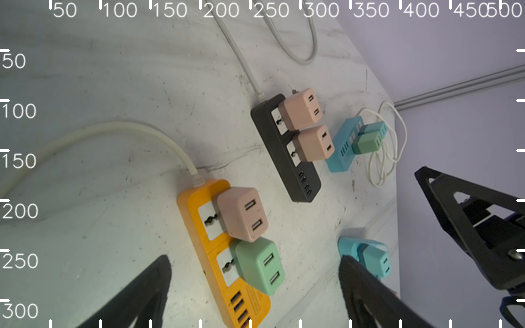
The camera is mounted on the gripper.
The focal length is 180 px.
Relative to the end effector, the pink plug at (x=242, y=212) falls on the left.
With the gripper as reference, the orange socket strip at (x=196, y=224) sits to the left.
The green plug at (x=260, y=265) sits 0.075 metres from the gripper's fingertips.
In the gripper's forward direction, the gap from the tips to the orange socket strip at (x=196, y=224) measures 0.070 metres.
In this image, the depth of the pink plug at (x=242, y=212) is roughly 0.155 metres.
